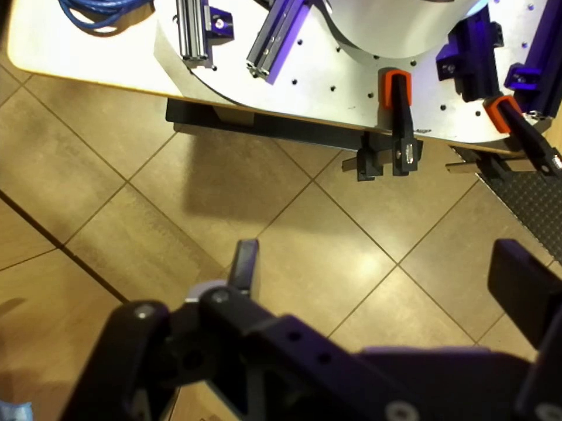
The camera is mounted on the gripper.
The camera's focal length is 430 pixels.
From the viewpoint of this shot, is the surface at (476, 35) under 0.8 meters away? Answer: Yep.
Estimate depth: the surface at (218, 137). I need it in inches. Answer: 47.0 inches.
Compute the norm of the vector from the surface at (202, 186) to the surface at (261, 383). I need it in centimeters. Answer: 113.0 centimeters.
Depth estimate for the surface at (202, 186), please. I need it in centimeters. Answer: 120.1 centimeters.
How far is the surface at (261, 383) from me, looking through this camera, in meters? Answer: 0.097 meters.
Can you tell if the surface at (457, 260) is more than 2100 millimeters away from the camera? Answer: Nope.
